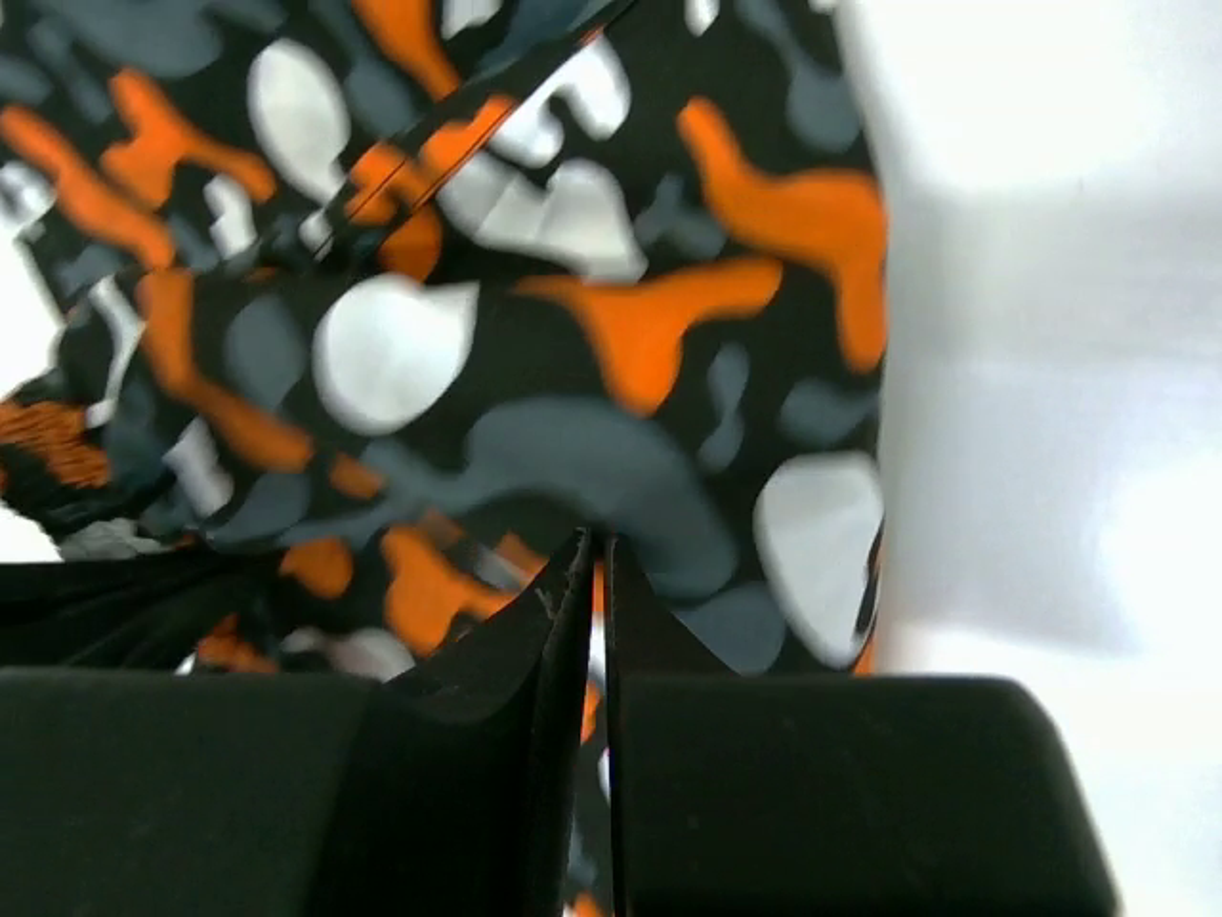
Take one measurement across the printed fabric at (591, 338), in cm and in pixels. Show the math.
Physical size: about 19.3 cm
Edge pixels: (60, 338), (884, 338)
Apparent size = 884 - 60 = 824 px
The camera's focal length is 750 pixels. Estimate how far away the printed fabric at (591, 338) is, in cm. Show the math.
Distance = focal length * physical size / apparent size = 750 * 19.3 / 824 = 17.6 cm
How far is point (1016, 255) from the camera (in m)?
0.160
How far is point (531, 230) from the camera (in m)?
0.170
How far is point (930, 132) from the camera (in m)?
0.157
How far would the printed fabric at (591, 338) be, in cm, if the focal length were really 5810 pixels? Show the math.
Distance = focal length * physical size / apparent size = 5810 * 19.3 / 824 = 136.1 cm
